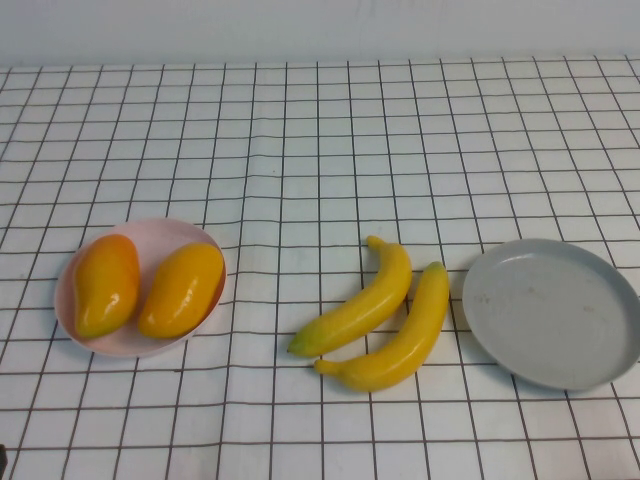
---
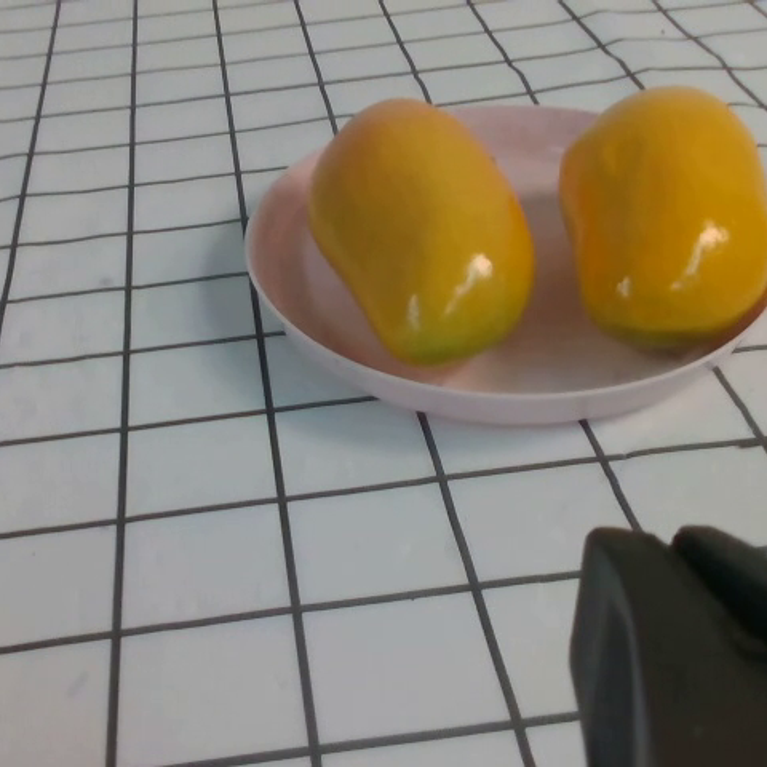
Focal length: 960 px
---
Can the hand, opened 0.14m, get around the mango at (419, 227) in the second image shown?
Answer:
Yes
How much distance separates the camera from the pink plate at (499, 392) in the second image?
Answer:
0.305m
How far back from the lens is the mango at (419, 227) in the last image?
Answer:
0.298m
